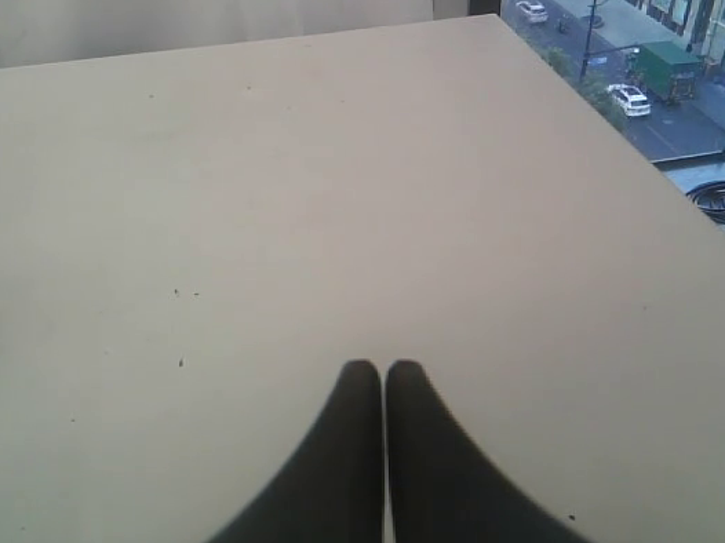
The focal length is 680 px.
Q: Between pixel x=137, y=50 and pixel x=18, y=449, which is nearer the lens?
A: Pixel x=18, y=449
Q: Find the depth of pixel x=405, y=469.
A: 88 mm
Q: please estimate depth for pixel x=658, y=207
A: 471 mm
Q: What's the length of the vector from pixel x=586, y=341 to pixel x=658, y=207?
A: 153 mm
Q: Would you say pixel x=86, y=491 or pixel x=586, y=341 is farther from the camera?
A: Pixel x=586, y=341
Q: Find the depth of pixel x=338, y=349.
A: 370 mm
Q: In three-dimensional space, how far apart are pixel x=137, y=50 and pixel x=405, y=469?
A: 757 mm
Q: Could you work out the distance between pixel x=18, y=449 and pixel x=338, y=349?
A: 160 mm
